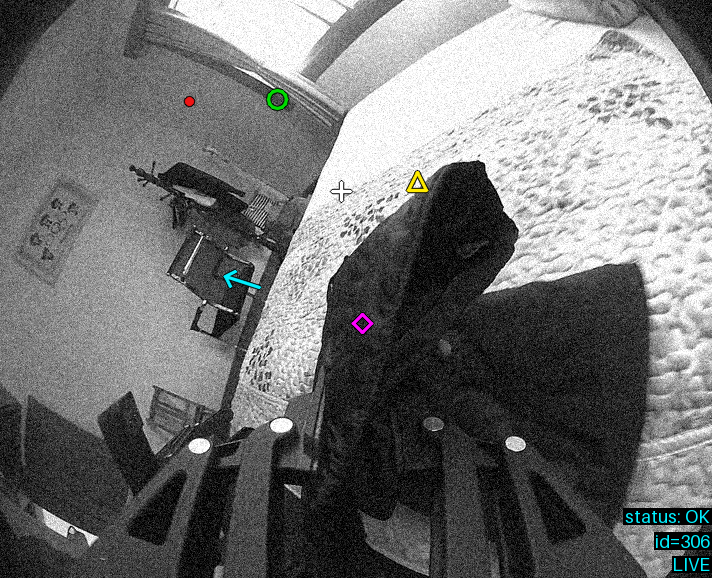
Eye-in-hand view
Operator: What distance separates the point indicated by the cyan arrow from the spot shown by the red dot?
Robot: 1946mm.
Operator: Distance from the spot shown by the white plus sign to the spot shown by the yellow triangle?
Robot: 422mm.
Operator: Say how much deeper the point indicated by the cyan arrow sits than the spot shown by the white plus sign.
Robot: 1299mm.
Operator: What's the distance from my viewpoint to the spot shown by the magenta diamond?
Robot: 96mm.
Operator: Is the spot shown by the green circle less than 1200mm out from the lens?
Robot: No.
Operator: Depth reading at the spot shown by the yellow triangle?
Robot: 555mm.
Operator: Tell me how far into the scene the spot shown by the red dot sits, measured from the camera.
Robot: 1823mm.
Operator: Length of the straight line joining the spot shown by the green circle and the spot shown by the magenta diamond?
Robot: 2683mm.
